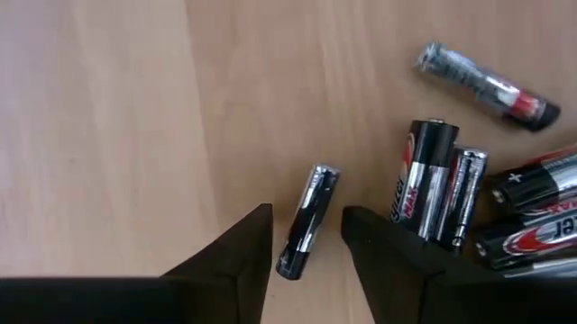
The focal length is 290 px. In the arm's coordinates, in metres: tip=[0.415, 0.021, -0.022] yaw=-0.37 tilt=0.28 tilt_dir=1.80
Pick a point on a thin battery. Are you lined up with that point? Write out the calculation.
Thin battery: at (529, 187)
Spot straight below the gripper: (318, 216)
Offset right in the picture ≈ 0.056 m
Offset up in the picture ≈ 0.018 m
Picture right, in the arm's axes = (cos(yaw), sin(yaw)) = (cos(-0.37), sin(-0.37)) = (0.932, -0.362)
Picture up, in the arm's axes = (-sin(yaw), cos(yaw)) = (0.362, 0.932)
Move = offset right * picture right + offset up * picture up = 0.056 * (0.932, -0.362) + 0.018 * (0.362, 0.932) = (0.059, -0.003) m
New position = tip + move = (0.415, 0.021) + (0.059, -0.003) = (0.474, 0.018) m
Length of the move = sqrt(0.059^2 + (-0.003)^2) = 0.059 m
Lined up (within 0.02 m)? 0.059 >= 0.02, so no
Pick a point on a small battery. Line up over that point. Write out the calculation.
Small battery: at (323, 178)
Spot straight below the gripper: (318, 216)
Offset right in the picture ≈ 0.004 m
Offset up in the picture ≈ 0.019 m
Picture right, in the arm's axes = (cos(yaw), sin(yaw)) = (cos(-0.37), sin(-0.37)) = (0.932, -0.362)
Picture up, in the arm's axes = (-sin(yaw), cos(yaw)) = (0.362, 0.932)
Move = offset right * picture right + offset up * picture up = 0.004 * (0.932, -0.362) + 0.019 * (0.362, 0.932) = (0.011, 0.016) m
New position = tip + move = (0.415, 0.021) + (0.011, 0.016) = (0.426, 0.037) m
Length of the move = sqrt(0.011^2 + 0.016^2) = 0.019 m
Lined up before the move (within 0.02 m)? 0.019 < 0.02, so yes
